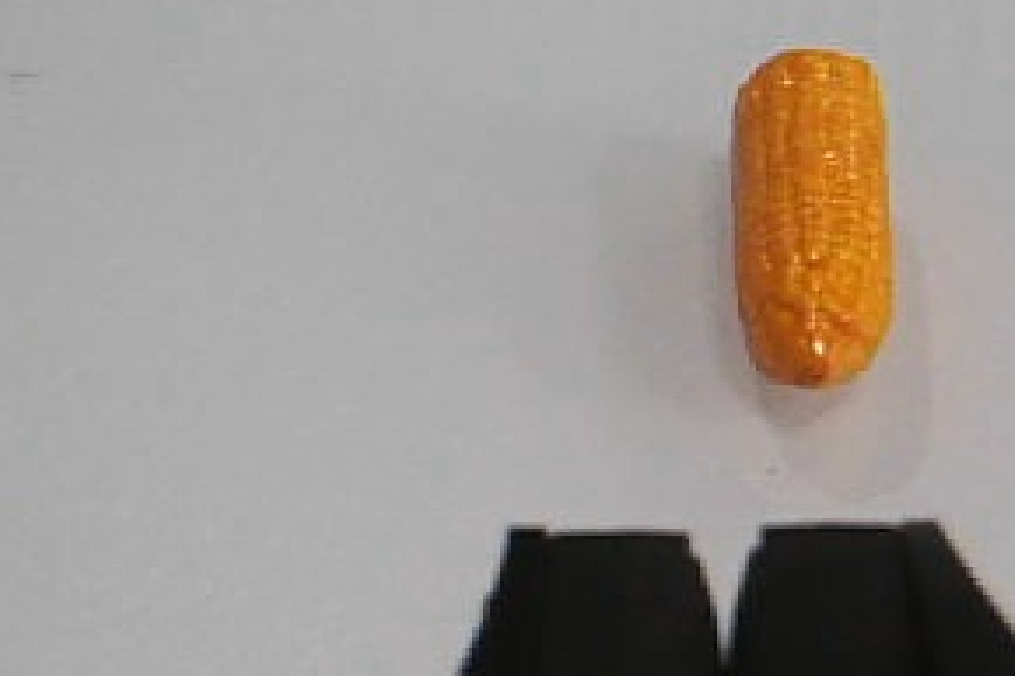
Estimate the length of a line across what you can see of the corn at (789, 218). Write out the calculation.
Actual span ~ 4.1 cm
Opposite edges: (733, 218), (894, 218)
Apparent span = 894 - 733 = 161 px
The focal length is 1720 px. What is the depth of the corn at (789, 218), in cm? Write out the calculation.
Distance from the camera = focal length * actual span / apparent span = 1720 * 4.1 / 161 = 43.8 cm
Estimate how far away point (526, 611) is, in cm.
10.3
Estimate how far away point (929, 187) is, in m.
0.518
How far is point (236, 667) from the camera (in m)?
0.334
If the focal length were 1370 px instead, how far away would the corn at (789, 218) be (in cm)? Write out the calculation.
Distance from the camera = focal length * actual span / apparent span = 1370 * 4.1 / 161 = 34.9 cm
